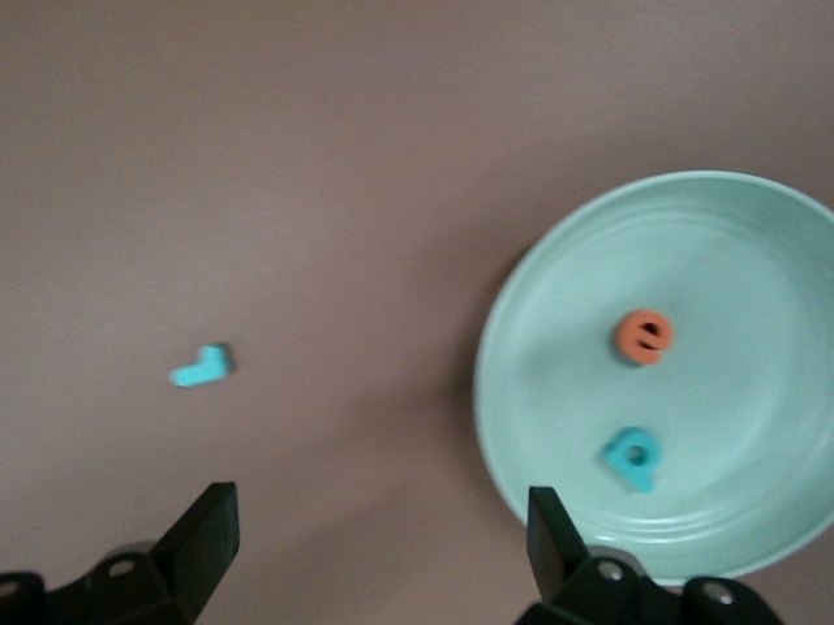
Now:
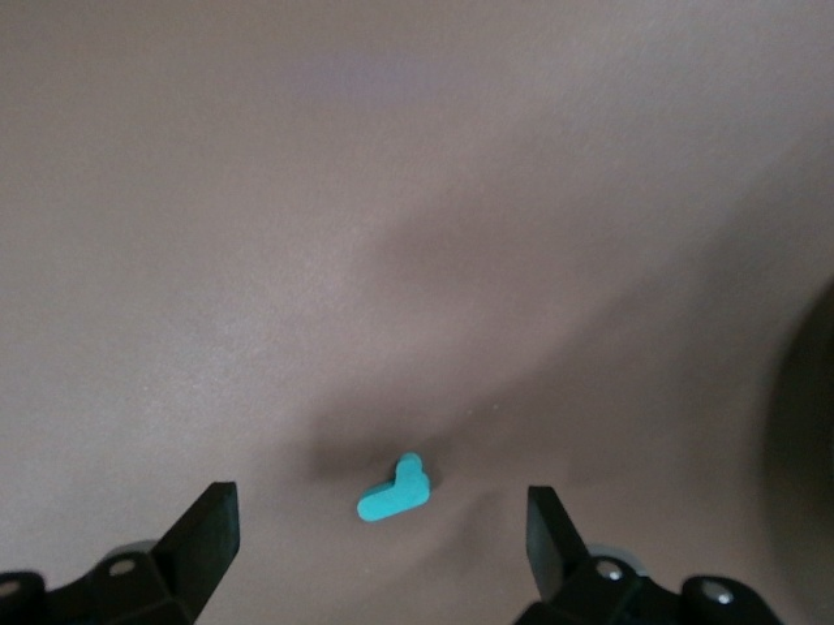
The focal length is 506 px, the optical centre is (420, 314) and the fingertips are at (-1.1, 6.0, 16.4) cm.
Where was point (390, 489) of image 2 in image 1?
[195, 366]
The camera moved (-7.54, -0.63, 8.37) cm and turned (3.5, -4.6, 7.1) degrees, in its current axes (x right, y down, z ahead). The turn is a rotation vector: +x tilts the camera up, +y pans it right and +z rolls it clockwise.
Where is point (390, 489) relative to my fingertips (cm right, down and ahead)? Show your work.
Same point in image 1: (195, 366)
Lens distortion: small
Without the rotation = (195, 366) rotated by (-3.5, 4.6, -7.1) degrees = (250, 420)
Disparity in x = 250 − 390 = -140 px
Pixels from centre = 250 − 420 = -170 px
Depth = (focal length × move right − pixels from centre × move ahead) ÷ disparity = (506 × (-7.54) − (-170) × 8.37) ÷ (-140) = (-3815.24 − (-1422.9)) ÷ (-140) = -2392.34 ÷ (-140) = 17.1 cm
Right of the camera = (x − centre x) × depth ÷ focal length = (390 − 420) × 17.1 ÷ 506 = -1.0 cm
Down from the camera = (y − centre y) × depth ÷ focal length = (489 − 314) × 17.1 ÷ 506 = 5.9 cm
From the fingertips = (right, down, depth) − fingertips = (-1.0, 5.9, 17.1) − (-1.1, 6.0, 16.4) = (0.1, -0.1, 0.7) cm
Is that point where the fingertips would close? maybe
